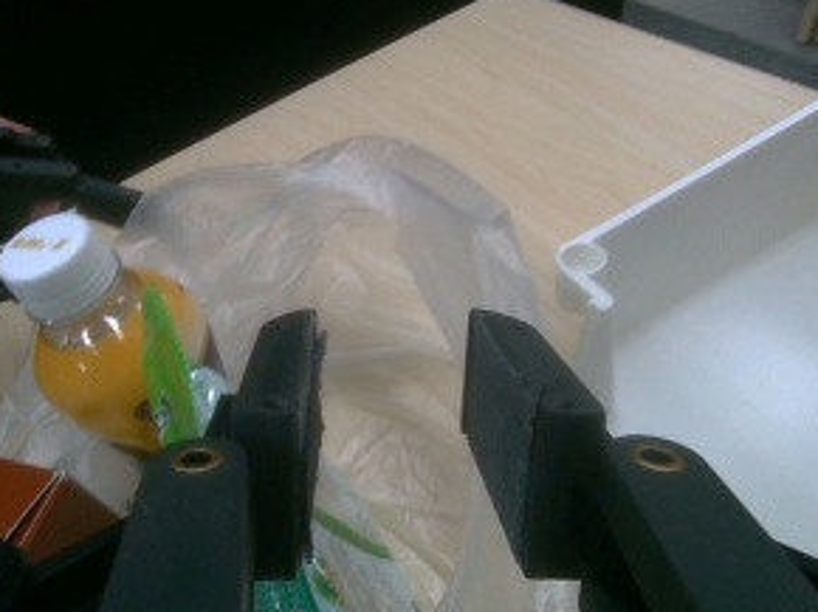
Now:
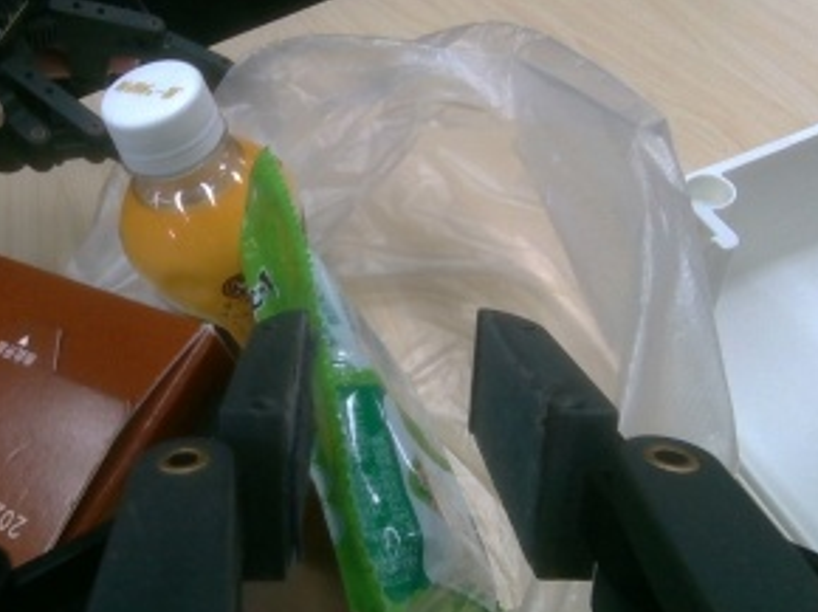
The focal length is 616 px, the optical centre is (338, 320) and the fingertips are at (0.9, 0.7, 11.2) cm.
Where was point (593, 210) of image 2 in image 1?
[458, 299]
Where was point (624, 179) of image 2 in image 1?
[471, 271]
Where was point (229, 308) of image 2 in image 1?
[146, 431]
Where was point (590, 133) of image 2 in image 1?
[446, 231]
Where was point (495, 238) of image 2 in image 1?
[412, 322]
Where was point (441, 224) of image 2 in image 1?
[360, 315]
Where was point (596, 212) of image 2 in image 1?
[460, 301]
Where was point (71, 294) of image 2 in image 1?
out of view
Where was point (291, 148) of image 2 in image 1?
[202, 269]
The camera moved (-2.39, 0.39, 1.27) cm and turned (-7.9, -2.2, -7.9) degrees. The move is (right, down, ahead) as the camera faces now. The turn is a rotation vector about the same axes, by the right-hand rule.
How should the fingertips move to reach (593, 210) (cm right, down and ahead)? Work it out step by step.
Match in image 1: (458, 299)
Lens distortion: small
Corrected for the turn = (458, 299) rotated by (7.9, 2.2, 7.9) degrees = (492, 232)
Parallax in x = 492 - 593 = -101 px
Pixels from centre = 492 - 338 = 154 px
Depth = (focal length * move right - pixels from centre * move ahead) / parallax = (616 * (-2.39) - 154 * 1.27) / (-101) = (-1472.24 - 195.58) / (-101) = -1667.82 / (-101) = 16.5 cm
Right of the camera = (x - centre x) * depth / focal length = (593 - 338) * 16.5 / 616 = 6.8 cm
Down from the camera = (y - centre y) * depth / focal length = (210 - 320) * 16.5 / 616 = -2.9 cm
Offset = (right, down, depth) - fingertips = (6.8, -2.9, 16.5) - (0.9, 0.7, 11.2) = (5.9, -3.6, 5.3) cm
Between the fingers? no
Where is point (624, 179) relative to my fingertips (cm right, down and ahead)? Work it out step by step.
Match in image 1: (471, 271)
Lens distortion: small
Corrected for the turn = (471, 271) rotated by (7.9, 2.2, 7.9) degrees = (510, 205)
Parallax in x = 510 - 624 = -114 px
Pixels from centre = 510 - 338 = 172 px
Depth = (focal length * move right - pixels from centre * move ahead) / parallax = (616 * (-2.39) - 172 * 1.27) / (-114) = (-1472.24 - 218.44) / (-114) = -1690.68 / (-114) = 14.8 cm
Right of the camera = (x - centre x) * depth / focal length = (624 - 338) * 14.8 / 616 = 6.9 cm
Down from the camera = (y - centre y) * depth / focal length = (179 - 320) * 14.8 / 616 = -3.4 cm
Offset = (right, down, depth) - fingertips = (6.9, -3.4, 14.8) - (0.9, 0.7, 11.2) = (6.0, -4.1, 3.6) cm
Between the fingers? no
